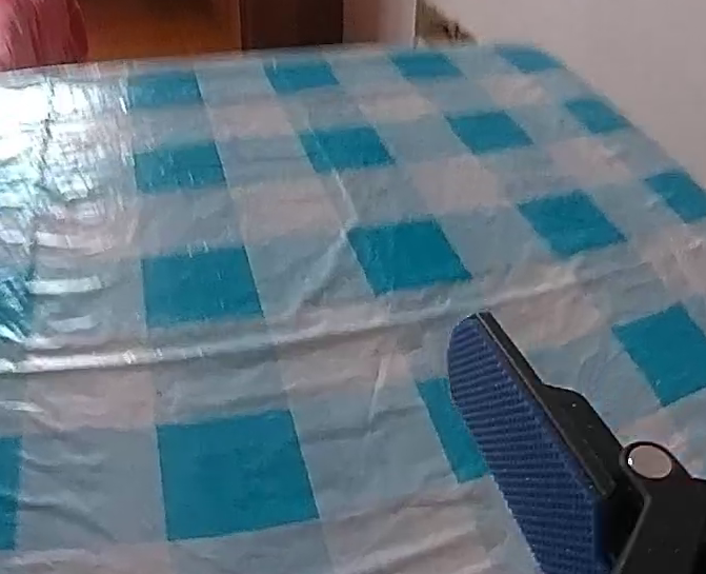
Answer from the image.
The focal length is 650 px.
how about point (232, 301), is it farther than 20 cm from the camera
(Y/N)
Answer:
Y
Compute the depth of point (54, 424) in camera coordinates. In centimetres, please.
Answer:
Roughly 24.6 cm
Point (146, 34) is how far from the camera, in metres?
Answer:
Roughly 1.962 m
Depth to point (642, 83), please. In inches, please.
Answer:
Roughly 30.1 in
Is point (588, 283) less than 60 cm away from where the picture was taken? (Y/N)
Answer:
Y
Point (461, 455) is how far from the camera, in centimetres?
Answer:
Roughly 26.1 cm
